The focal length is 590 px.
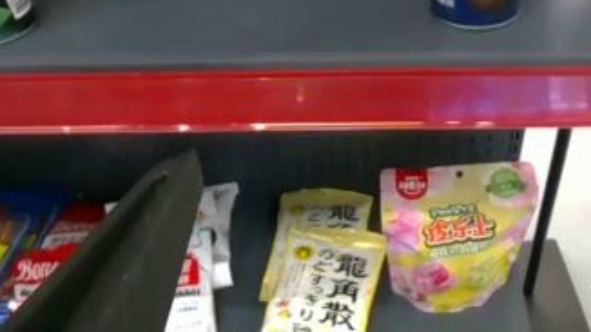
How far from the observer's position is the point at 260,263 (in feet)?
2.687

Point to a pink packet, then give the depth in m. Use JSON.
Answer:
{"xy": [457, 234], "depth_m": 0.660}

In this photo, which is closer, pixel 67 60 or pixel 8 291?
pixel 67 60

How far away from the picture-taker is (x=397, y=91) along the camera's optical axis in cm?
39.1

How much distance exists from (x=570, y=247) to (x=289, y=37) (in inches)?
49.28

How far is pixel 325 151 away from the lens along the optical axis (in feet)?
2.799

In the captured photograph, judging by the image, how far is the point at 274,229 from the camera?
867 mm

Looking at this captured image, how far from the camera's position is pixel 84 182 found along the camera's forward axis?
36.44 inches

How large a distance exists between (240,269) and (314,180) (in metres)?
0.174

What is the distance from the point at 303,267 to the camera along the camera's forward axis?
2.550ft

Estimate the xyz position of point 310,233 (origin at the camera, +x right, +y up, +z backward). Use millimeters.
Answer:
(23, -94, -819)

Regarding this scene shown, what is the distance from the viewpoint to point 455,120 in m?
0.391

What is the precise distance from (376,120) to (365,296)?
393 millimetres

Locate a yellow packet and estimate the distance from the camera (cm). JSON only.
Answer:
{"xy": [327, 298], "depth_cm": 73.7}

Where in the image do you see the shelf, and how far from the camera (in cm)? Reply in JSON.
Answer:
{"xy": [218, 97], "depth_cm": 41.0}

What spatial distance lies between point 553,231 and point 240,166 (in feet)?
3.138

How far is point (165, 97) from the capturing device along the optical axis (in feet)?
1.362

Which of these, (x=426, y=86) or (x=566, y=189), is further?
(x=566, y=189)

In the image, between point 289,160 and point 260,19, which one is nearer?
point 260,19

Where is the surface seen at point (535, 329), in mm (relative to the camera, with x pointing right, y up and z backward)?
(523, -357, -1218)
